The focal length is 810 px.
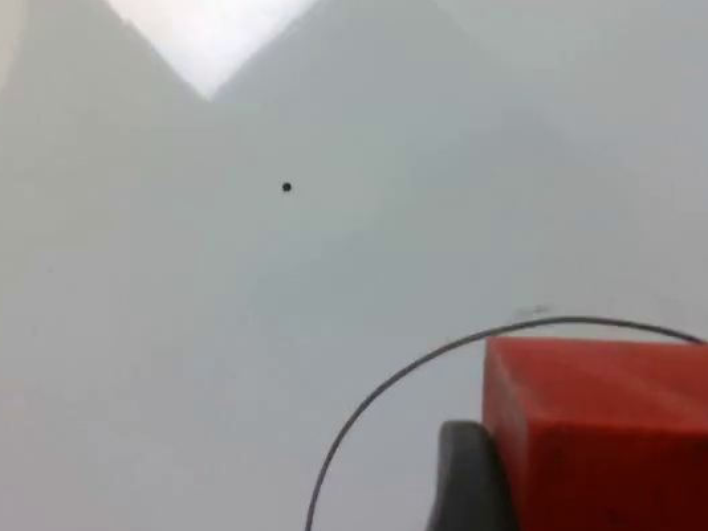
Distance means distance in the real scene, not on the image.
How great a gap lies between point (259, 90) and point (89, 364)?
0.10 metres

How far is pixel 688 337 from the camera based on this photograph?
235 millimetres

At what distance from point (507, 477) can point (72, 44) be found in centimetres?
23.4

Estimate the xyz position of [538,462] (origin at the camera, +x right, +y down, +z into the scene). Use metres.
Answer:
(0.021, 0.022, 0.090)

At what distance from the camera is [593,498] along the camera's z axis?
3.50 inches

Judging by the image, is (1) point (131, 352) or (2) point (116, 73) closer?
(1) point (131, 352)

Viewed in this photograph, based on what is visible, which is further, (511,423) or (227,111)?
(227,111)

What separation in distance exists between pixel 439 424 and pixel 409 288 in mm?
42

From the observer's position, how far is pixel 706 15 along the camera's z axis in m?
0.26

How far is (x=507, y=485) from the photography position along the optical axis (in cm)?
9.8

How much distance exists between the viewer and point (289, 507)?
0.770 feet

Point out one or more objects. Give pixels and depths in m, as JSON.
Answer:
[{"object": "red cube", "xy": [642, 450], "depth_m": 0.089}]

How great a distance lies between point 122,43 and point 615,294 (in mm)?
180

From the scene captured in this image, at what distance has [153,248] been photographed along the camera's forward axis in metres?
0.26

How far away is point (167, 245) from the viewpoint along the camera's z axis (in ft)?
0.84

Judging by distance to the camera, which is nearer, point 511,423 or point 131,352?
point 511,423

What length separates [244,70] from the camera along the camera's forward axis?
26.9 centimetres

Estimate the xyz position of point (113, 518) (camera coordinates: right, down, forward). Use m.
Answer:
(-0.071, 0.074, 0.239)
